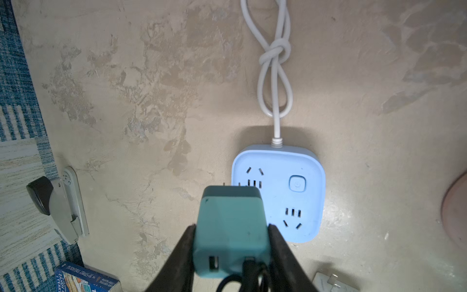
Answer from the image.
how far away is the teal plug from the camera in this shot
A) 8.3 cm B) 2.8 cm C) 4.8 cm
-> A)
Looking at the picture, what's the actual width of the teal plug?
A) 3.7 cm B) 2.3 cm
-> A)
